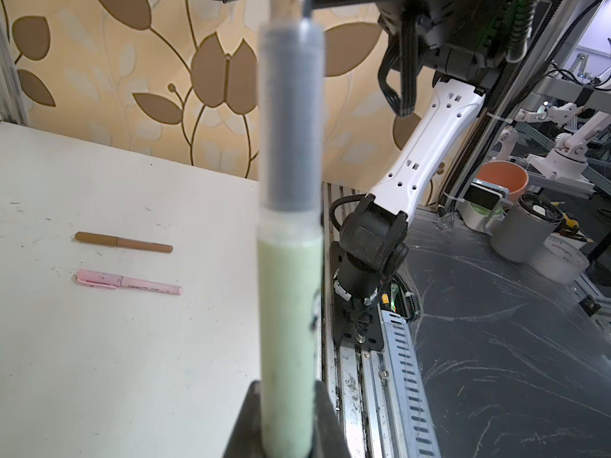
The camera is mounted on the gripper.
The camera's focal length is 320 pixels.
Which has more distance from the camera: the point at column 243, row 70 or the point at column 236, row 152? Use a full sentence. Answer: Of the two, the point at column 236, row 152 and the point at column 243, row 70, the farther is the point at column 236, row 152.
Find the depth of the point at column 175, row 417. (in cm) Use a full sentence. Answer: The camera sees the point at column 175, row 417 at a depth of 32.1 centimetres.
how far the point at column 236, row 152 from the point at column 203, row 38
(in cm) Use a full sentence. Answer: The vector from the point at column 236, row 152 to the point at column 203, row 38 has a length of 22.8 centimetres.
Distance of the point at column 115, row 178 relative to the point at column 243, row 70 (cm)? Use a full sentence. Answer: The distance separating the point at column 243, row 70 and the point at column 115, row 178 is roughly 32.3 centimetres.
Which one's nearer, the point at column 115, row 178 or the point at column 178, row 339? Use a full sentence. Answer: Between the point at column 115, row 178 and the point at column 178, row 339, the lens is nearest to the point at column 178, row 339.
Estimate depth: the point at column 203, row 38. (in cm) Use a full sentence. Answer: The point at column 203, row 38 appears at a camera distance of 59.8 centimetres.
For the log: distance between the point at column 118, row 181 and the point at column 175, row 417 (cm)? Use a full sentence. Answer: A straight line from the point at column 118, row 181 to the point at column 175, row 417 would be 42.8 centimetres long.
